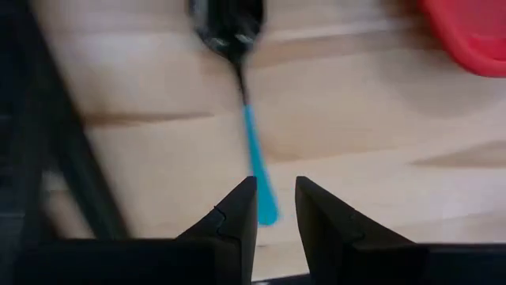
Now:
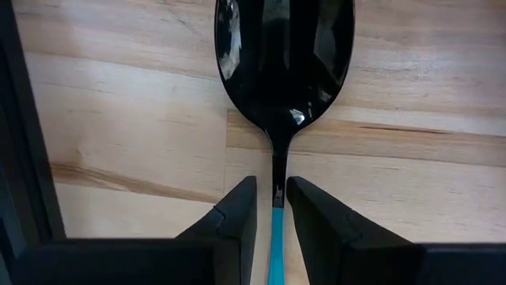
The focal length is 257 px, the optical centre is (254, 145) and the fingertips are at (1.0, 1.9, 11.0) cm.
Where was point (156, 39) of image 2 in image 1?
[138, 7]
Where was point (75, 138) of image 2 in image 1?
[101, 95]
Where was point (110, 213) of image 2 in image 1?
[136, 144]
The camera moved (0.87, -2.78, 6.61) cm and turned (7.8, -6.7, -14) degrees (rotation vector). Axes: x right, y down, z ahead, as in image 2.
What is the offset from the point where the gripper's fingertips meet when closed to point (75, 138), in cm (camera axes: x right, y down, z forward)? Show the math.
In image 1: (101, 95)
Lens distortion: small
With the camera's turn undone = (101, 95) rotated by (-7.8, 6.7, 14) degrees = (153, 103)
Disparity in x = 153 - 75 = 78 px
Pixels from centre = 153 - 254 = -101 px
Depth = (focal length * move right - pixels from centre * move ahead) / disparity = (257 * 0.87 - (-101) * 6.61) / 78 = (223.59 - (-667.61)) / 78 = 891.2 / 78 = 11.4 cm
Right of the camera = (x - centre x) * depth / focal length = (75 - 254) * 11.4 / 257 = -7.9 cm
Down from the camera = (y - centre y) * depth / focal length = (138 - 145) * 11.4 / 257 = -0.3 cm
From the fingertips = (right, down, depth) - fingertips = (-7.9, -0.3, 11.4) - (1.0, 1.9, 11.0) = (-8.9, -2.2, 0.4) cm
Between the fingers? no
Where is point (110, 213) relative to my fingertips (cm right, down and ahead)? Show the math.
In image 1: (136, 144)
Lens distortion: small
With the camera's turn undone = (136, 144) rotated by (-7.8, 6.7, 14) degrees = (170, 154)
Disparity in x = 170 - 110 = 60 px
Pixels from centre = 170 - 254 = -84 px
Depth = (focal length * move right - pixels from centre * move ahead) / disparity = (257 * 0.87 - (-84) * 6.61) / 60 = (223.59 - (-555.24)) / 60 = 778.83 / 60 = 13.0 cm
Right of the camera = (x - centre x) * depth / focal length = (110 - 254) * 13.0 / 257 = -7.3 cm
Down from the camera = (y - centre y) * depth / focal length = (213 - 145) * 13.0 / 257 = 3.4 cm
From the fingertips = (right, down, depth) - fingertips = (-7.3, 3.4, 13.0) - (1.0, 1.9, 11.0) = (-8.3, 1.5, 2.0) cm
Between the fingers? no
